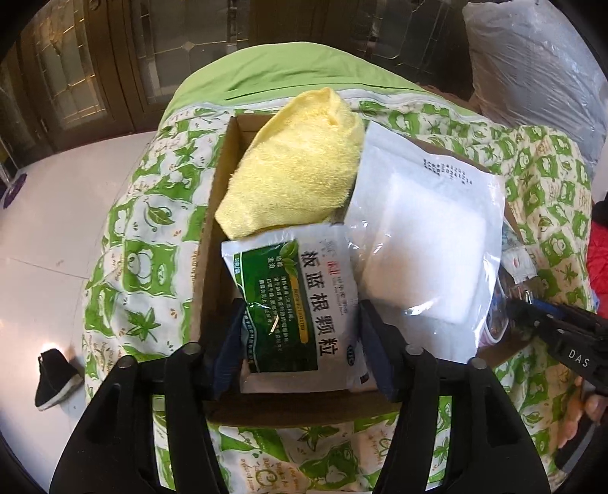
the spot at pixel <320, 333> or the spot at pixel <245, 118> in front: spot at pixel <320, 333>
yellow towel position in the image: <296, 167>
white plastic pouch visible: True
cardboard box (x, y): <212, 206>
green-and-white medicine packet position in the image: <300, 304>
